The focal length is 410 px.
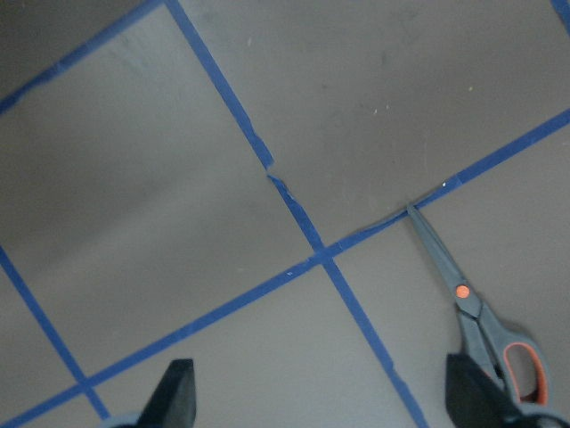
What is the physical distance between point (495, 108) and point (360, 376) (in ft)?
0.779

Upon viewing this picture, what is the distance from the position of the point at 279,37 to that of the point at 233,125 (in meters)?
0.075

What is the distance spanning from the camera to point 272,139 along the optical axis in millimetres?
324

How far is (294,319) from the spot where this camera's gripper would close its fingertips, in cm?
18.4

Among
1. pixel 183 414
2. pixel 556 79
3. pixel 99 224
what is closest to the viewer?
pixel 183 414

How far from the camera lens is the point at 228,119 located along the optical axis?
0.324 meters

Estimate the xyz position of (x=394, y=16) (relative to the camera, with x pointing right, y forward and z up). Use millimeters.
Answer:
(81, 306, 147)

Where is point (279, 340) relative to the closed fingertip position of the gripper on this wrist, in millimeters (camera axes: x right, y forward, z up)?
(-18, 185, -46)

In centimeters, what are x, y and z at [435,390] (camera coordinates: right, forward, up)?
(12.3, 34.2, -14.5)

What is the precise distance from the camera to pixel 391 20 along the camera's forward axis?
30.6 centimetres

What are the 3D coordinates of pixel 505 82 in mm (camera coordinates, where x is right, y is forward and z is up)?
(163, 306, 99)

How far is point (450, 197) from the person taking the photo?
320 mm

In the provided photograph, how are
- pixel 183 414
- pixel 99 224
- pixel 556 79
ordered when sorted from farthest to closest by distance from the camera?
pixel 99 224
pixel 556 79
pixel 183 414

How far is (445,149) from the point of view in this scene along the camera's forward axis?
316mm

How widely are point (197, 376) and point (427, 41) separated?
327 millimetres

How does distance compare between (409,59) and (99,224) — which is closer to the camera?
(409,59)

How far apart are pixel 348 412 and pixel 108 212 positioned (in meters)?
0.262

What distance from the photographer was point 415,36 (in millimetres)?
306

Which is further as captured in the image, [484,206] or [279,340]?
[279,340]

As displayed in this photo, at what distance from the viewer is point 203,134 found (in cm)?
32.7

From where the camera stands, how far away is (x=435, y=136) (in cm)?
31.5

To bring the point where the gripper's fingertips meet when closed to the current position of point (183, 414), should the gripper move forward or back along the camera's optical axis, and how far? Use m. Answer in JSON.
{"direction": "back", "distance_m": 0.030}

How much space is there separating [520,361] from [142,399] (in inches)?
12.57

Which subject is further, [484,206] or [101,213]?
[101,213]

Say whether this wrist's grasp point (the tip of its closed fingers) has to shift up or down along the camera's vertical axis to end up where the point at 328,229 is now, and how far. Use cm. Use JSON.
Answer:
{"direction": "up", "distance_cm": 4.7}

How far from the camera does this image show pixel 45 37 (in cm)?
32.6

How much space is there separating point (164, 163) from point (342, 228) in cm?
15.2
